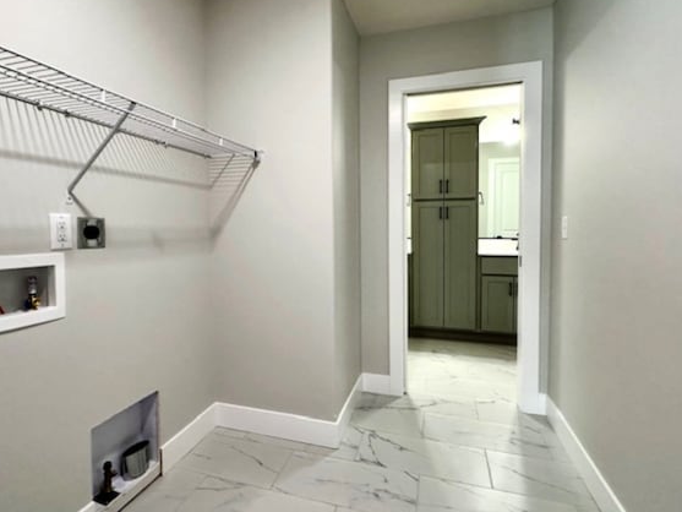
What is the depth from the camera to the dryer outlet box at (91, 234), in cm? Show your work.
Opposite edges: (91, 216), (91, 249)
Physical span parallel to the image plane ~ 11.8 cm
Apparent span = 249 - 216 = 33 px
Focal length ~ 370 px
Depth = focal length * physical span / apparent span = 370 * 11.8 / 33 = 132.3 cm
